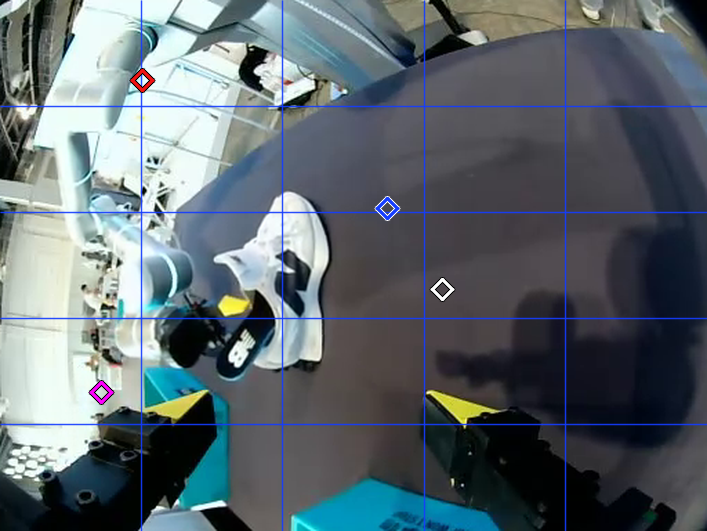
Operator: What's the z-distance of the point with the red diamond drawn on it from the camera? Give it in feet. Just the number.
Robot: 7.3
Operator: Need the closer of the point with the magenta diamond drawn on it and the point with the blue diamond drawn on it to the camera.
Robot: point with the blue diamond drawn on it
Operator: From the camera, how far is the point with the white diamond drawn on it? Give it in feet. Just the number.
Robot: 1.1
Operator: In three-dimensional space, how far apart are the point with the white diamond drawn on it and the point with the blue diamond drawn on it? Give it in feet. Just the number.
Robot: 0.5
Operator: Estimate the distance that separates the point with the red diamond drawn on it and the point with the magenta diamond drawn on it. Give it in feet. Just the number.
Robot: 20.8
